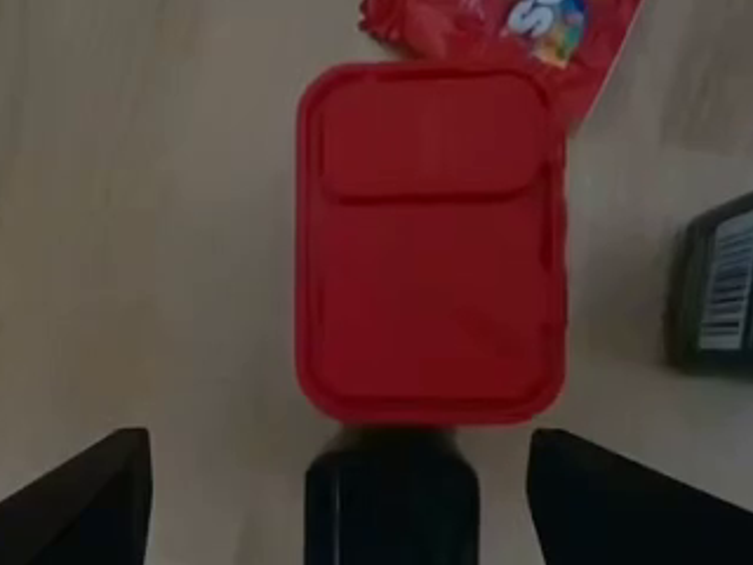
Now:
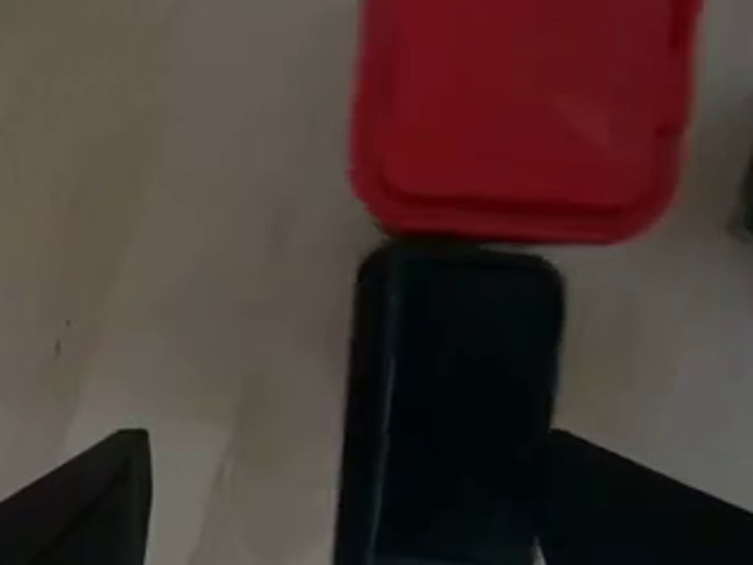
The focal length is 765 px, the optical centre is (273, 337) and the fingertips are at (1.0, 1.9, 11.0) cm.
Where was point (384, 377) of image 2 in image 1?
out of view
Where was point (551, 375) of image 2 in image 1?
[473, 561]
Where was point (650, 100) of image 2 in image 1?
[531, 307]
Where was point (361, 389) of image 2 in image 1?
out of view
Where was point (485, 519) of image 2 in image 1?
out of view
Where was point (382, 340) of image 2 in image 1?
[331, 539]
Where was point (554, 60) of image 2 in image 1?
[451, 281]
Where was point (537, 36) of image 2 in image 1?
[436, 263]
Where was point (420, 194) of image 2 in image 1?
[354, 395]
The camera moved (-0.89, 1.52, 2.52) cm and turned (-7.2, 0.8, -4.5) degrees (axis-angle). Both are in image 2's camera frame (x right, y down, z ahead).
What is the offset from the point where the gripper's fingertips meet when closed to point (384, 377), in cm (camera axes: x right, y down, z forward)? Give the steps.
Same point in image 1: out of view, so can't triangulate
Depth by eye ≈ 11.5 cm
Right of the camera = (x - centre x) · depth / focal length = (384 - 273) · 11.5 / 765 = 1.7 cm
Down from the camera = (y - centre y) · depth / focal length = (377 - 337) · 11.5 / 765 = 0.6 cm
From the fingertips = (right, down, depth) - fingertips = (1.7, 0.6, 11.5) - (1.0, 1.9, 11.0) = (0.7, -1.3, 0.5) cm
If I closed now, would that point be between the fingertips? maybe
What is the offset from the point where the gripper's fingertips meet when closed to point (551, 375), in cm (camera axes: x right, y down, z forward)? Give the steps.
Same point in image 1: (473, 561)
Lens distortion: small
Without the rotation = (473, 561) rotated by (7.2, -0.8, 4.5) degrees = (442, 473)
Parallax in x = 442 - 551 = -109 px
Pixels from centre = 442 - 273 = 169 px
Depth = (focal length · move right - pixels from centre · move ahead) / parallax = (765 · (-0.89) - 169 · 2.52) / (-109) = (-680.85 - 425.88) / (-109) = -1106.73 / (-109) = 10.2 cm
Right of the camera = (x - centre x) · depth / focal length = (551 - 273) · 10.2 / 765 = 3.7 cm
Down from the camera = (y - centre y) · depth / focal length = (375 - 337) · 10.2 / 765 = 0.5 cm
From the fingertips = (right, down, depth) - fingertips = (3.7, 0.5, 10.2) - (1.0, 1.9, 11.0) = (2.7, -1.4, -0.8) cm
If I closed now, would that point be between the fingertips? maybe
